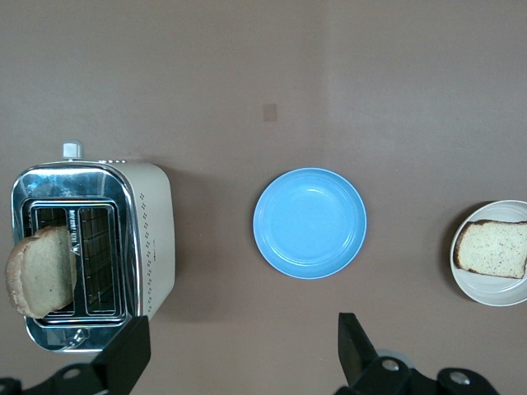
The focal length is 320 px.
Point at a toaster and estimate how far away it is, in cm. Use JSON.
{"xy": [112, 203], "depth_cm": 38.7}
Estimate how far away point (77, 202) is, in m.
0.385
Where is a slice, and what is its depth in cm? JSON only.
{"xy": [491, 247], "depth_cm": 56.8}
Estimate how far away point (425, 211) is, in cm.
58.1
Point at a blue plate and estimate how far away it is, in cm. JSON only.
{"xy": [310, 213], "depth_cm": 57.0}
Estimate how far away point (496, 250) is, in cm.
57.0
